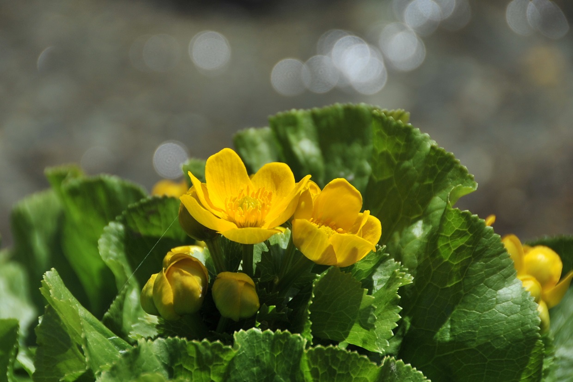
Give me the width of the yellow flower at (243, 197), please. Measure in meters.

about 0.034 m

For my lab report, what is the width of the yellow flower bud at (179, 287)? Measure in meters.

about 0.015 m

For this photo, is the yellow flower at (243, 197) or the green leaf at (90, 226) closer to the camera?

the yellow flower

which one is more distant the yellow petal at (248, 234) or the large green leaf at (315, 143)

the large green leaf

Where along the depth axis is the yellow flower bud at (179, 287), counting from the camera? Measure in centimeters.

about 24.8 cm

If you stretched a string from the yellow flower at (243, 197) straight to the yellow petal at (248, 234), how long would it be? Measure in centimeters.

about 2.3 cm

